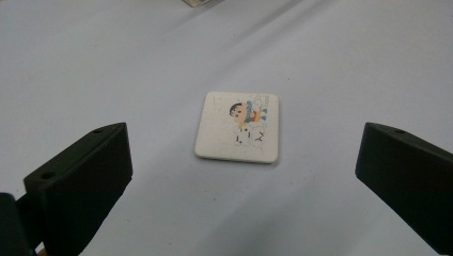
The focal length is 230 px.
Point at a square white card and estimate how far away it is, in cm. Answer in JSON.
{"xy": [238, 129], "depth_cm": 17.5}
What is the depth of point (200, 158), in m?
0.17
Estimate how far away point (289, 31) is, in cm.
22.8
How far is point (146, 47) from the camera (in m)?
0.23
